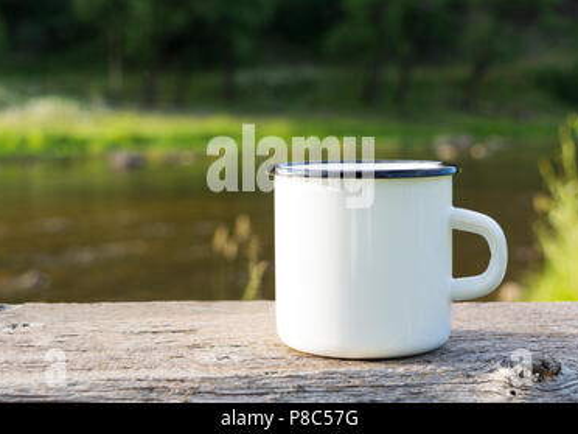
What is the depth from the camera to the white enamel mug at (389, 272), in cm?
84.7
